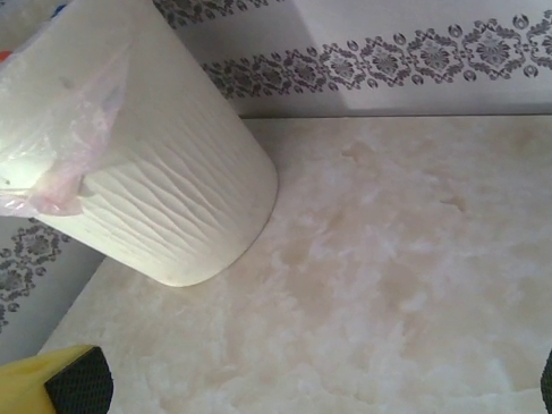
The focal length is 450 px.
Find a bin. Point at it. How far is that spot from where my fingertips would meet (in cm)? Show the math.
Where the fingertips would meet: pixel (328, 367), depth ≈ 9.3 cm
Bin: pixel (175, 199), depth ≈ 42.1 cm
Forward = object depth - fingertip depth = 42.1 - 9.3 = 32.8 cm
Right of the fingertips ≈ -14.3 cm
Down from the fingertips ≈ -3.5 cm
Straight-line distance = √(forward² + right² + down²) = √(32.8² + (-14.3)² + (-3.5)²) = 36.0 cm
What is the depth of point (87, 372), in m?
0.086
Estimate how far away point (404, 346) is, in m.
0.371
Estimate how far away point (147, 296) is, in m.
0.574
